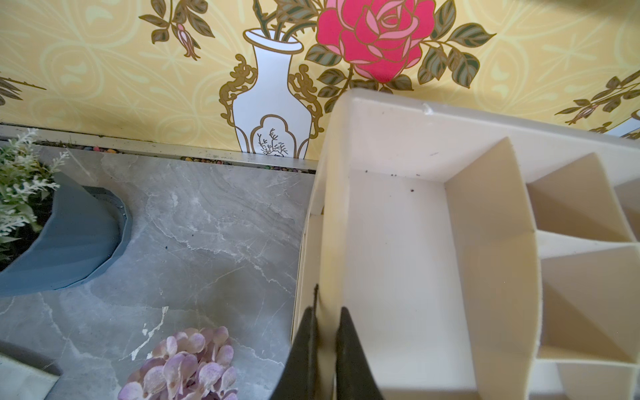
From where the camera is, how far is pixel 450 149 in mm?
171

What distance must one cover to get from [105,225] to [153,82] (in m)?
0.185

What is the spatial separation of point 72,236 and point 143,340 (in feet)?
0.477

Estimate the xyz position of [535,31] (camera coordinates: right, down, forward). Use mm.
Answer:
(228, -162, 238)

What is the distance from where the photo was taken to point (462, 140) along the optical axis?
0.162m

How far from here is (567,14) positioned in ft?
0.735

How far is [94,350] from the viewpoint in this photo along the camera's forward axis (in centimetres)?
27.2

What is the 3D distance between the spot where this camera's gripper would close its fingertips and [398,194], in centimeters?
14.3

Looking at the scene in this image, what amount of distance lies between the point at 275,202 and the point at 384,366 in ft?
0.891

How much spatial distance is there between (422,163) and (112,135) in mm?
497

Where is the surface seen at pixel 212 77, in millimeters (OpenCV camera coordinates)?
(-142, -142, 290)

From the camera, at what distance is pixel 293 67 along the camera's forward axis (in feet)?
0.908

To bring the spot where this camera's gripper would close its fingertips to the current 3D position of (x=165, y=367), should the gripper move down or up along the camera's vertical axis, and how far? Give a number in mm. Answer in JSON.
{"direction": "down", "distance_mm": 93}

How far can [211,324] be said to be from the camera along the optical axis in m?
0.301

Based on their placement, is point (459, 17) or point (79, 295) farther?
point (79, 295)

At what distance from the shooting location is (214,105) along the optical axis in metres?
0.332

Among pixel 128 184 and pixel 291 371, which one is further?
pixel 128 184

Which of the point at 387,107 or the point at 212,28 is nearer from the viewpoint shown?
the point at 387,107

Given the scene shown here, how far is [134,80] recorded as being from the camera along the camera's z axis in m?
0.295

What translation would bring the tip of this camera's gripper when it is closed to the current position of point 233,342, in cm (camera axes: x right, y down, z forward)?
(-11.8, 13.3, 20.2)

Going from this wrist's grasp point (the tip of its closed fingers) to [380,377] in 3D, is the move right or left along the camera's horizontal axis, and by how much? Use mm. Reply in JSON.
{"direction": "right", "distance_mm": 43}

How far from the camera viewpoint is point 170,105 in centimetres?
33.2

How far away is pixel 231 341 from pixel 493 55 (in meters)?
0.464

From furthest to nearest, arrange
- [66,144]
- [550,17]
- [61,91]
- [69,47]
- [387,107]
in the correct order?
[66,144] → [61,91] → [69,47] → [550,17] → [387,107]

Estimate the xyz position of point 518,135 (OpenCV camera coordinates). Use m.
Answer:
(0.137, -0.039, 0.157)

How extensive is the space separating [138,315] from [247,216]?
0.180m

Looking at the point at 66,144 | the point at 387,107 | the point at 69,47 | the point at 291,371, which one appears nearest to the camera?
the point at 291,371
